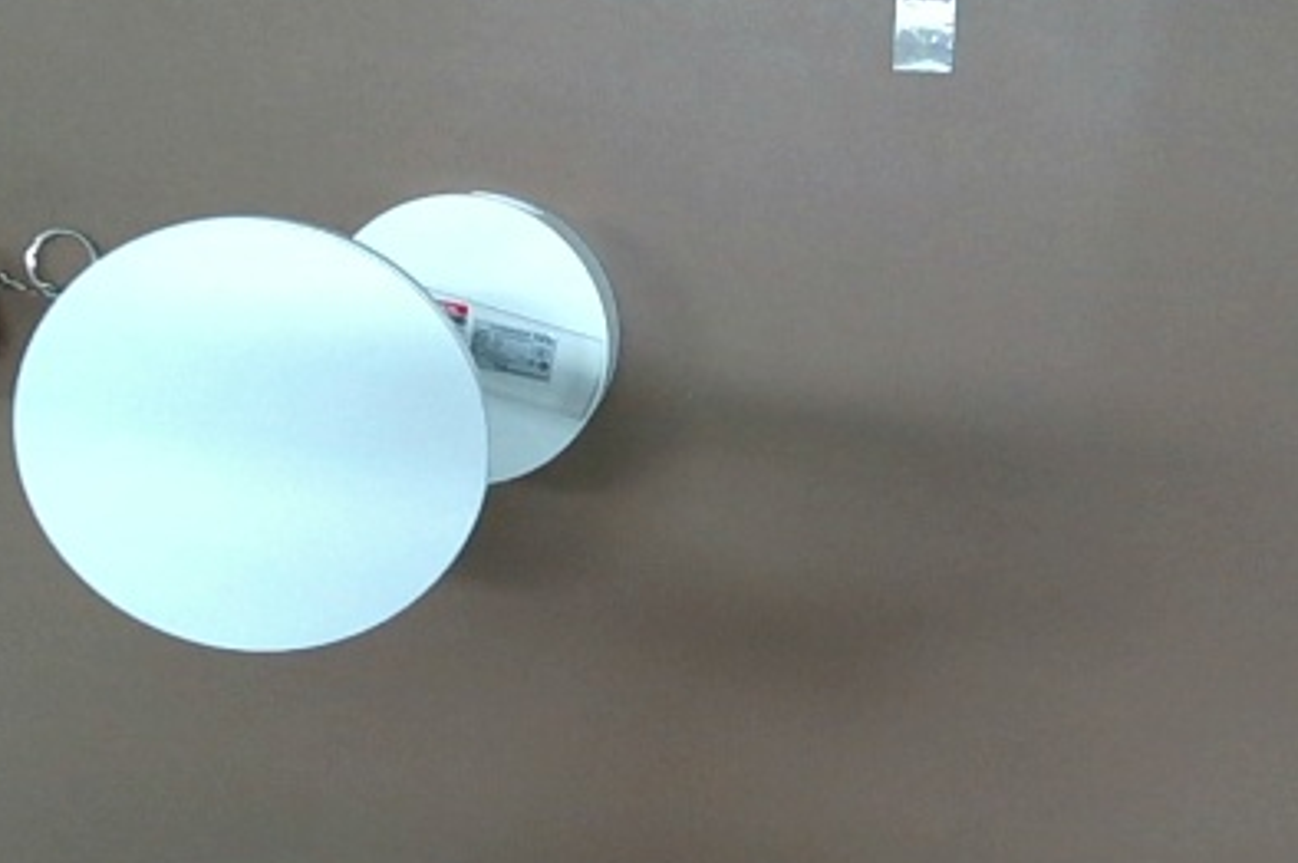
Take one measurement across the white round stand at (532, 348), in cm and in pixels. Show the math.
Real size ≈ 10.6 cm
Endpoints: (449, 196), (579, 433)
Apparent size = √((579 − 449)² + (433 − 196)²) = 270 px
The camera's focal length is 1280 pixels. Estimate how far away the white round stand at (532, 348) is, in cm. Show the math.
Distance = focal length × real size / apparent size = 1280 × 10.6 / 270 = 50.3 cm
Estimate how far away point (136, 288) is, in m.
0.311
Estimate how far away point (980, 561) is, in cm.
56.2
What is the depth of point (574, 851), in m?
0.592
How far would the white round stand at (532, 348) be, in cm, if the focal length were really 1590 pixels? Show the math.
Distance = focal length × real size / apparent size = 1590 × 10.6 / 270 = 62.4 cm
